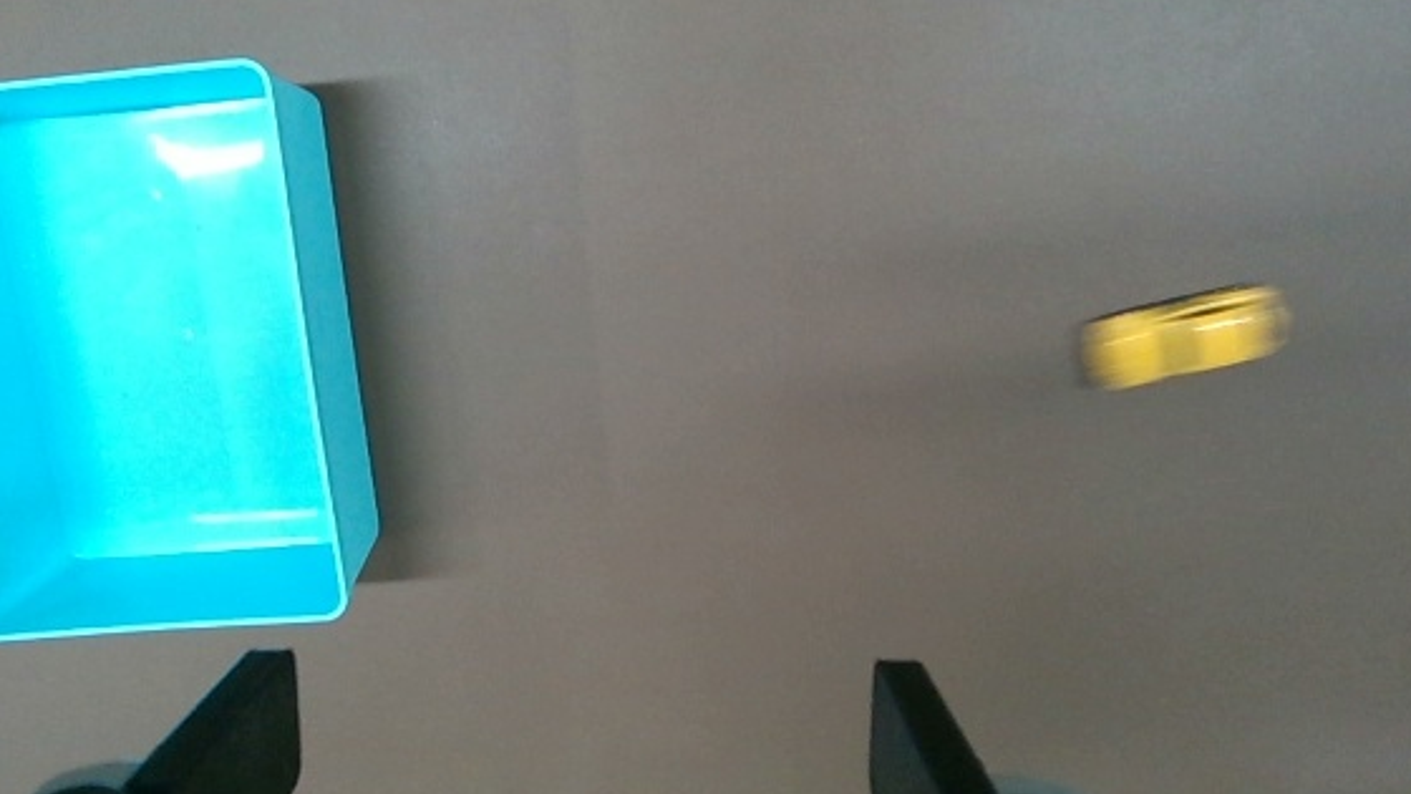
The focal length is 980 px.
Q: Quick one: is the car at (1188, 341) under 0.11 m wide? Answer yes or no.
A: yes
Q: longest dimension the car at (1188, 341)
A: 0.134 m
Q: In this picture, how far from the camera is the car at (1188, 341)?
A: 0.600 m
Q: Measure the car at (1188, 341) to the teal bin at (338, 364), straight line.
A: 0.529 m
